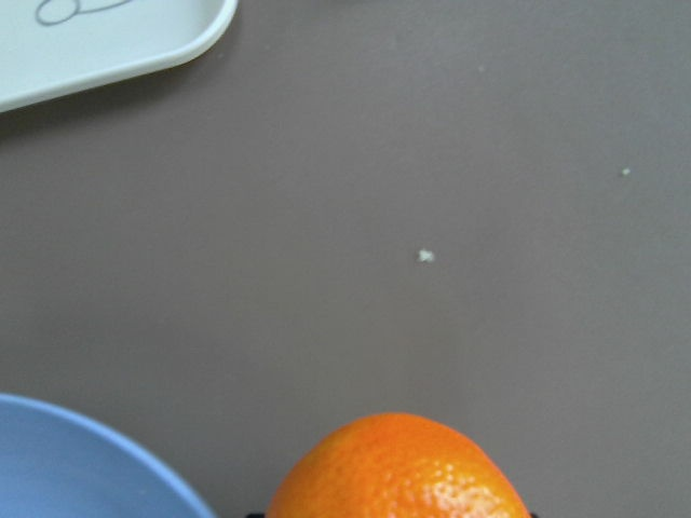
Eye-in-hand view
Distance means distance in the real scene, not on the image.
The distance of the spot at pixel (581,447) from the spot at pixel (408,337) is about 76 mm.
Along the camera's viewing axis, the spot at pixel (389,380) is 193 mm out.
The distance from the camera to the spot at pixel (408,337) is 194 mm.
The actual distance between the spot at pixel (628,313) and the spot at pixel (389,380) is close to 95 mm.
